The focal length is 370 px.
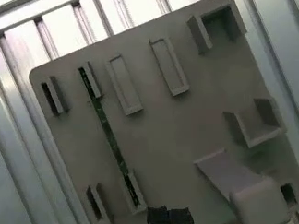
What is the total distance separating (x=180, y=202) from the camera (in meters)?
0.36

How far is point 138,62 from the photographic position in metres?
0.35

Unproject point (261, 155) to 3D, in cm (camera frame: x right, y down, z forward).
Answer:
(11.0, 4.2, 36.2)

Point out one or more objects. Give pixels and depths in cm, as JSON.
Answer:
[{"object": "grey fixture plate", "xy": [174, 125], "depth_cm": 35.5}]

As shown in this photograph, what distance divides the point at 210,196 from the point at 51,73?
195 millimetres

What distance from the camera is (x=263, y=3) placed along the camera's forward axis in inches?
14.13

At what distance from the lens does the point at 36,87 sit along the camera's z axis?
0.33 m

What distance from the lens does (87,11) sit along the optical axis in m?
0.35

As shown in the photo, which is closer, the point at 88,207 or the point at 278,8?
the point at 88,207

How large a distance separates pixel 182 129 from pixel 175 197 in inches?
2.62

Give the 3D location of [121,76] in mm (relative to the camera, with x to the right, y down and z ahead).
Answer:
(-26, -34, 341)

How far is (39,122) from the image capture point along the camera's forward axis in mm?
359

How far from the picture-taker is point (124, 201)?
0.36 meters

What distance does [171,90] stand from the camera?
34.3cm

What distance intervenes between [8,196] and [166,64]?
0.20 meters

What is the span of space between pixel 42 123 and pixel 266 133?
0.21 metres
